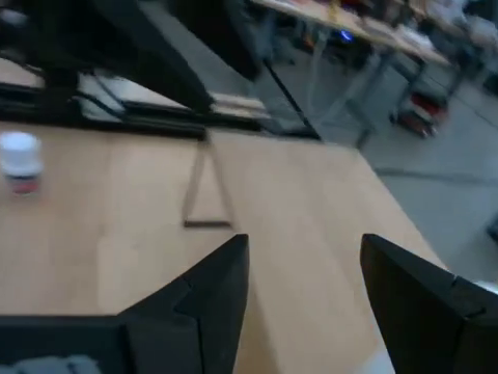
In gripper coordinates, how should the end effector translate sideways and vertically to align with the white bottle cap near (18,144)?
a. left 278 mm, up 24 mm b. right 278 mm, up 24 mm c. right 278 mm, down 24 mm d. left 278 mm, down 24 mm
d.
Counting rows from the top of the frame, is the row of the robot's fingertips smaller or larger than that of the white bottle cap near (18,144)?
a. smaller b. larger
b.
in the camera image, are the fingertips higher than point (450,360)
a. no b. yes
b.
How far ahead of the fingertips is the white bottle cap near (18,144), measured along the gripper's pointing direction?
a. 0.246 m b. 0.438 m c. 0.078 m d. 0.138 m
a.
